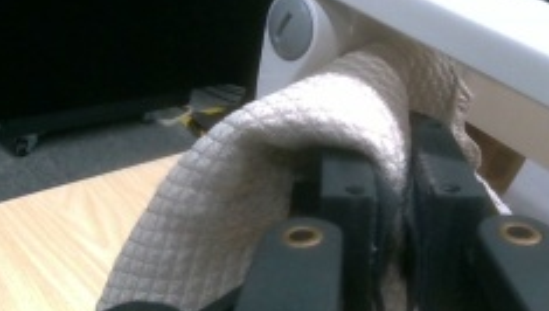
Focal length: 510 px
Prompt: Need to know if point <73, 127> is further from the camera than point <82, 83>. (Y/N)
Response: Y

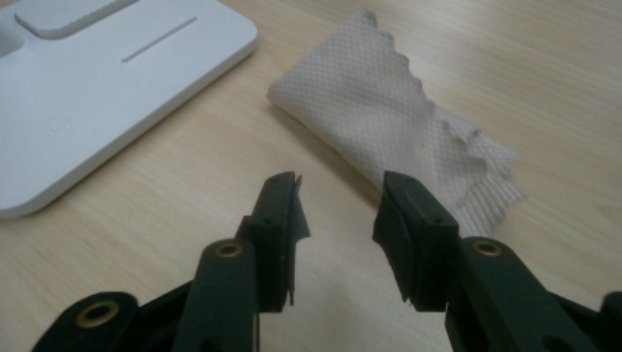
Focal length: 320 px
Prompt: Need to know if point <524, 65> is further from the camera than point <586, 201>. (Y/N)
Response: Y

